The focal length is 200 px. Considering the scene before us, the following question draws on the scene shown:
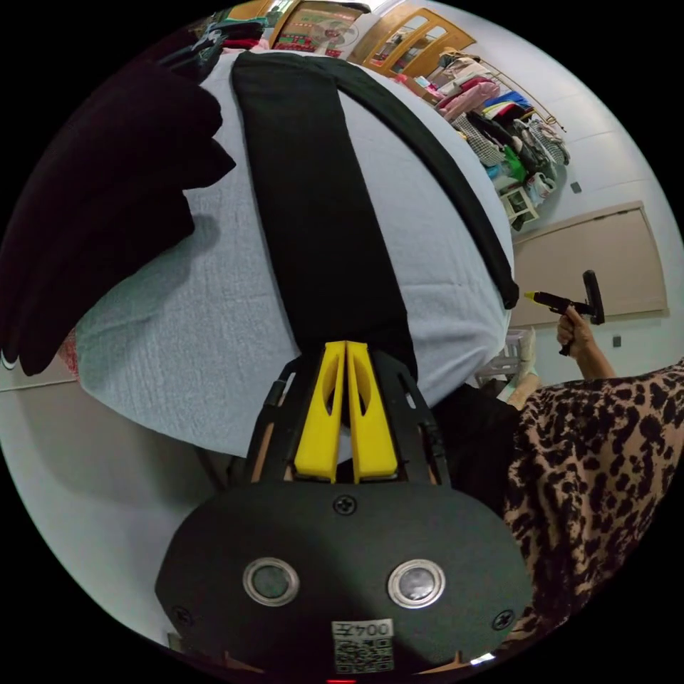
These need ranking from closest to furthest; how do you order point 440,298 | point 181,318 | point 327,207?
point 181,318 → point 327,207 → point 440,298

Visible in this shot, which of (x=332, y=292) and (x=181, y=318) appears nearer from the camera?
(x=181, y=318)

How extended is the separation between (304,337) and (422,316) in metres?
0.183

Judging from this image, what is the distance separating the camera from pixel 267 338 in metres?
0.200

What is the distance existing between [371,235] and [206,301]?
220mm

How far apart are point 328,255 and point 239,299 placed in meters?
0.114

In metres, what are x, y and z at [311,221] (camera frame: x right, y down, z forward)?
(-0.042, -0.155, 0.215)

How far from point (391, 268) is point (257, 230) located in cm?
18.0

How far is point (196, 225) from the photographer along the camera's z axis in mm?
164

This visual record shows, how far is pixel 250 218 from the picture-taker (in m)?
0.192

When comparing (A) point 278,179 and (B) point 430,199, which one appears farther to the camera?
(B) point 430,199

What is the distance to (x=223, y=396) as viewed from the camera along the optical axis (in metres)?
0.179

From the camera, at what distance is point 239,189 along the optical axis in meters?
0.184

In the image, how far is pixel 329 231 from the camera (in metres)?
0.225

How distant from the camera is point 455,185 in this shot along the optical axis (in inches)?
13.62

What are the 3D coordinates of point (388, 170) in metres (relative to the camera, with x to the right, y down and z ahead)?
(0.081, -0.330, 0.282)

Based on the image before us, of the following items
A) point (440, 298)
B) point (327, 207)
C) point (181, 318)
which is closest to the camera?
point (181, 318)

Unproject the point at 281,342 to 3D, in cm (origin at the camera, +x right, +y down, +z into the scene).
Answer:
(-6.8, -0.7, 20.6)

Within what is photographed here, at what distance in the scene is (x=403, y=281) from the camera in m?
0.277

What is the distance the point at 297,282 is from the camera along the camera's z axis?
0.210 metres

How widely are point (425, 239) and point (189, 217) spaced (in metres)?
0.346

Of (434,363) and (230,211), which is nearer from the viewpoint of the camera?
(230,211)

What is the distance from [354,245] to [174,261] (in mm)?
214
